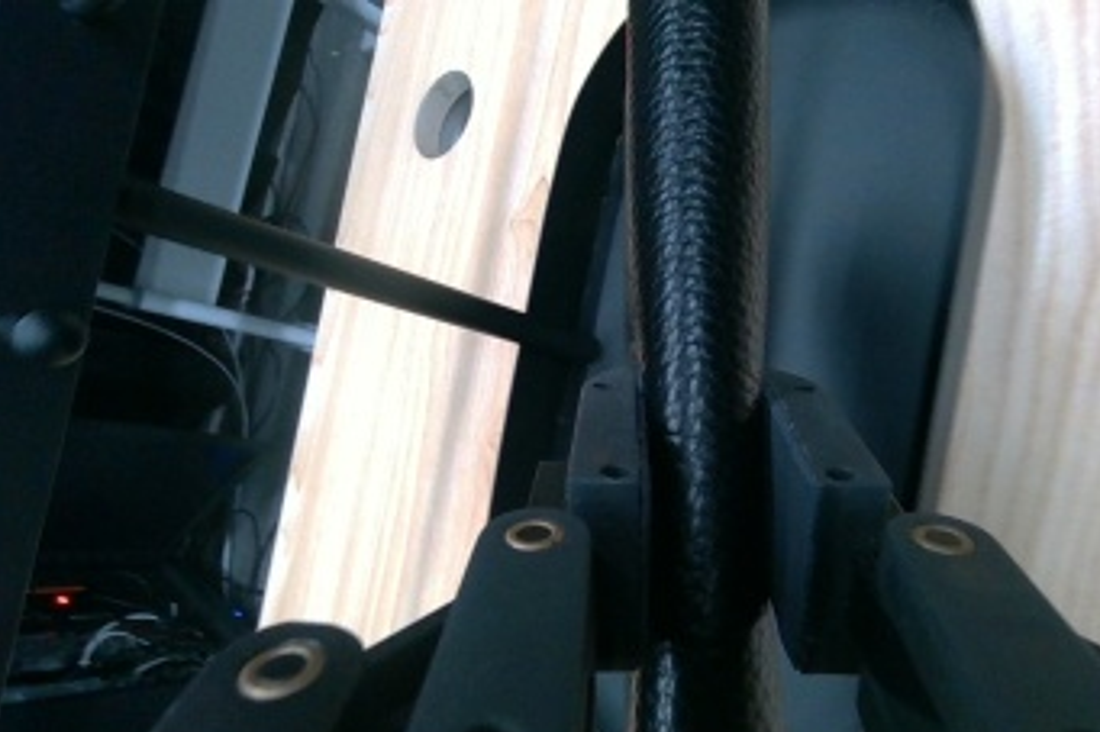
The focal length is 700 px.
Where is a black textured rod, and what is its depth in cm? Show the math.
Position in the image: (698, 40)
Opposite edges: (644, 385), (760, 384)
Apparent span = sqrt((760 - 644)^2 + (385 - 384)^2) = 116 px
Real span: about 1.6 cm
Distance from the camera = focal length * real span / apparent span = 700 * 1.6 / 116 = 9.7 cm
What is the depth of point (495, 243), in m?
0.343
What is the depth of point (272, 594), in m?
0.414
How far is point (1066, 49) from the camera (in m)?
0.202
